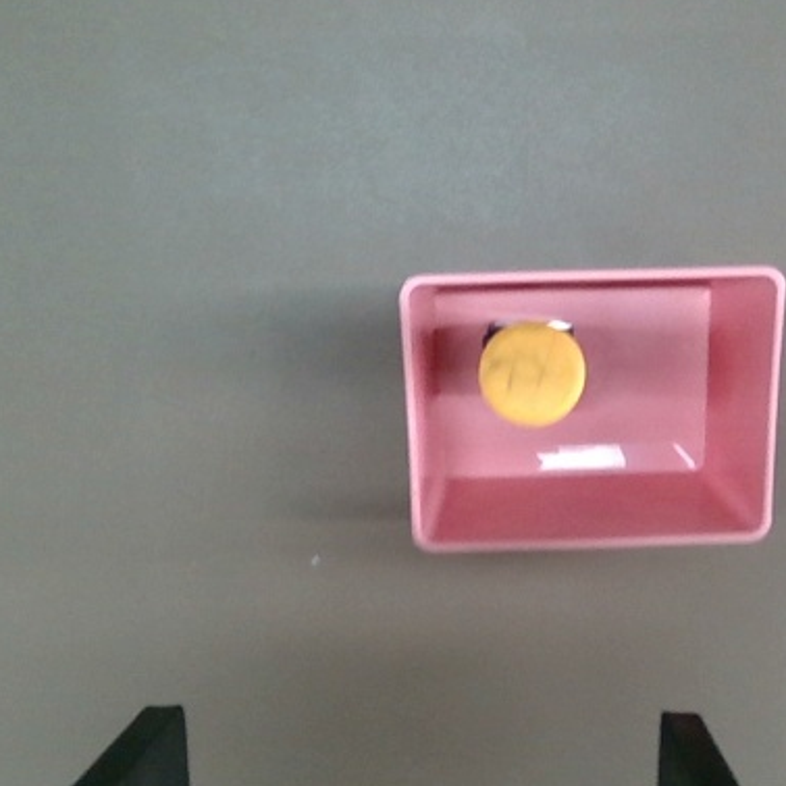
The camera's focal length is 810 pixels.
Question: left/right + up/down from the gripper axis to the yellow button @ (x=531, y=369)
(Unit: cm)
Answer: The gripper should go 3.0 centimetres right and 7.0 centimetres up.

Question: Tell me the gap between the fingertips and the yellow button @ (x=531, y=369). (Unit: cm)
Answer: About 15.9 centimetres straight-line.

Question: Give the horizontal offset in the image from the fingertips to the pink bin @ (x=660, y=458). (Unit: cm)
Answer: Looks like 9.8 centimetres right.

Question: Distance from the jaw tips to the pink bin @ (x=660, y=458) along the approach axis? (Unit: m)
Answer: It's 0.228 metres.

